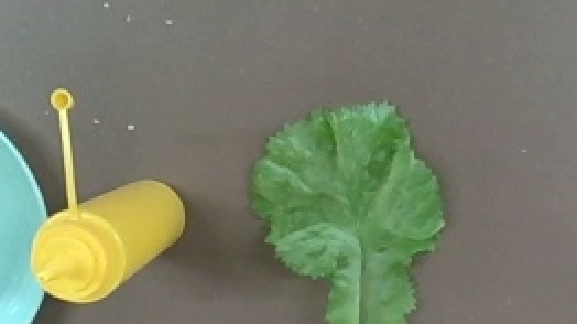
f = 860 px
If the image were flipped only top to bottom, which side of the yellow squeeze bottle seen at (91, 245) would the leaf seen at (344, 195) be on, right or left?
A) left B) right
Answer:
B
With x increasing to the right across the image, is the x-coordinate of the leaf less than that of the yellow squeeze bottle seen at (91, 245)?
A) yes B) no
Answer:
B
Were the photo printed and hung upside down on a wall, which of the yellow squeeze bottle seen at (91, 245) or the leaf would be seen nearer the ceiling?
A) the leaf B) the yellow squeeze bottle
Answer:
B
